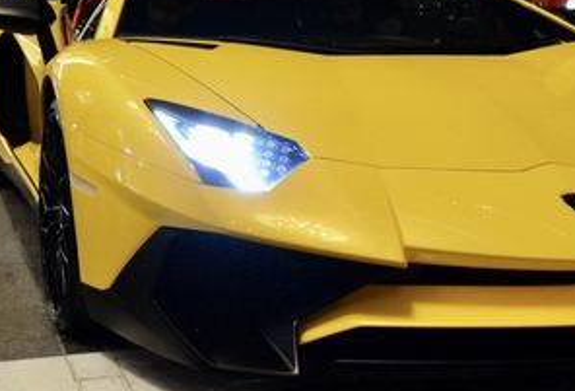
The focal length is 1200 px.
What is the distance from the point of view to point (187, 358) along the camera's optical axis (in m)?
3.02

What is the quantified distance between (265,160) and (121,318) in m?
0.57

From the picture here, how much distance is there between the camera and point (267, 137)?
312 cm

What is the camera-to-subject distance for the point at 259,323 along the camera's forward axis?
9.59ft

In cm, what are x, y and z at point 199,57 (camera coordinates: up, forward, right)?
(42, 363, -26)

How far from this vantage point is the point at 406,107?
337 cm

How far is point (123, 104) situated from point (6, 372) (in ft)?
2.83

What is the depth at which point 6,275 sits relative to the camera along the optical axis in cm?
480

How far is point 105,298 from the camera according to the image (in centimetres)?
329

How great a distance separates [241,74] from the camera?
3.48 meters

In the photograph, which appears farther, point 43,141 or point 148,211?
point 43,141

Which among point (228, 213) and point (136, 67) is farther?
point (136, 67)

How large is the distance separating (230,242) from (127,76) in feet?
2.52

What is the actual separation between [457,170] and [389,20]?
1.38 meters

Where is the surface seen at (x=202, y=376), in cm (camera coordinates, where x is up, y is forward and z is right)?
(-51, 349, -24)

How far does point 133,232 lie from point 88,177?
0.36 m

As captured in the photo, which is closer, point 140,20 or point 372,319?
point 372,319

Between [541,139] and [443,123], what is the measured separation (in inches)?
10.7

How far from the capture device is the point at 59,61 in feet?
13.3

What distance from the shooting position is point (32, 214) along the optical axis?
5977 mm

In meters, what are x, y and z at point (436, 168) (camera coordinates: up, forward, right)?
(0.07, 3.09, 0.38)
